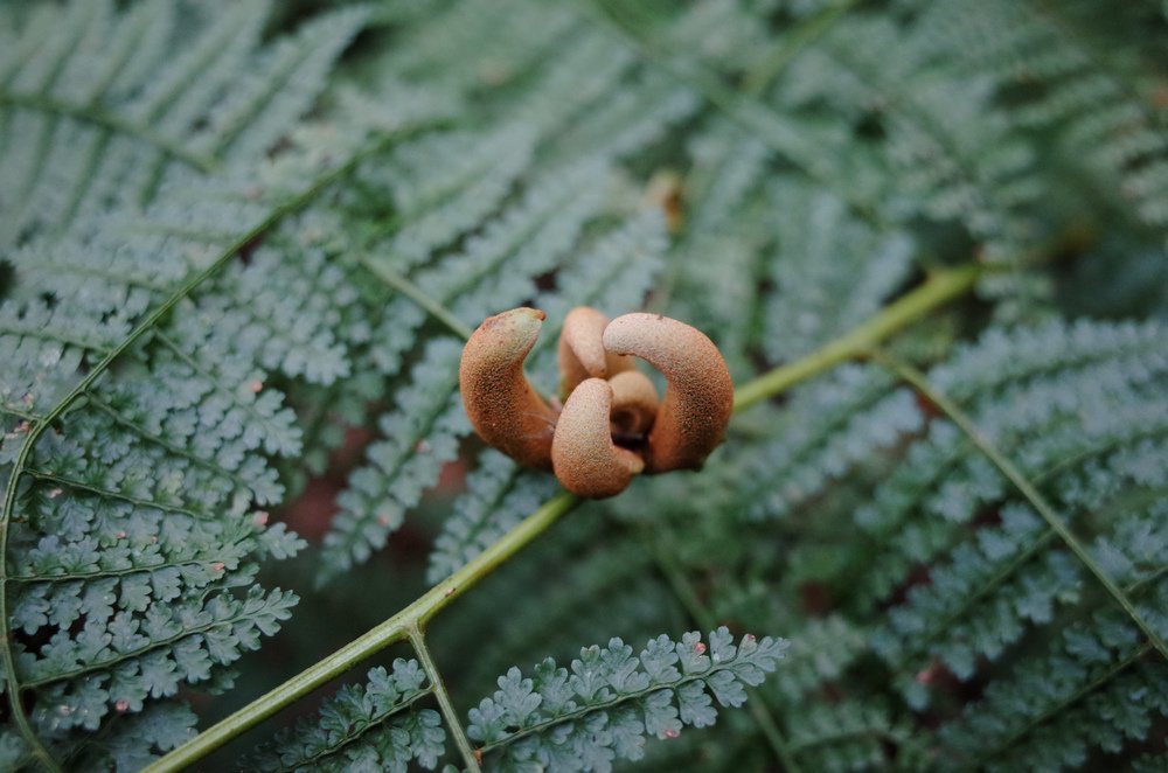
| longest extent of the brown fuzzy fiddlehead at [599, 396] (m) | 0.04 |
| the brown fuzzy fiddlehead at [599, 396] distance to camera (m) | 0.15 |
| the fern midrib at [611, 704] depth (from camera) (m) | 0.16 |
